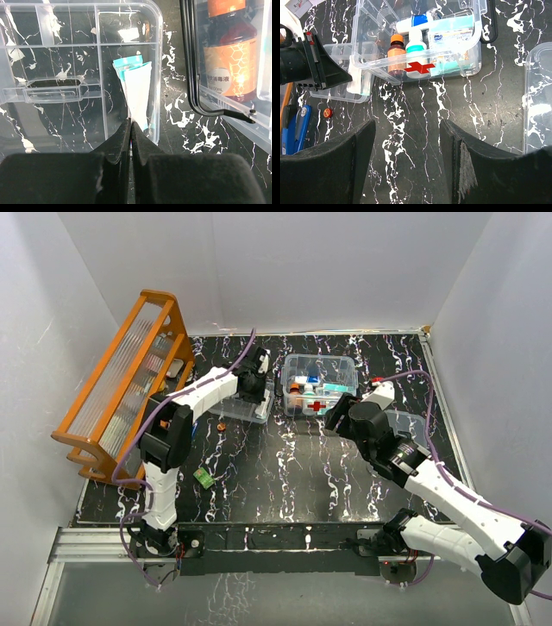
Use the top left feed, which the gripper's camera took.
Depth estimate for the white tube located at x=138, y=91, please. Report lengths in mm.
133 millimetres
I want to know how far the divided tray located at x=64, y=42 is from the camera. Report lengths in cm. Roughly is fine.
16 centimetres
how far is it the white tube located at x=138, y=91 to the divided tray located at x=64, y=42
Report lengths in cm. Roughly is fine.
9 centimetres
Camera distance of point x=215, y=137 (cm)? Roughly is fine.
23 centimetres
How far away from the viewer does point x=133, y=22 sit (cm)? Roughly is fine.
16 centimetres
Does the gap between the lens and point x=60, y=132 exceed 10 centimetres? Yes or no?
yes
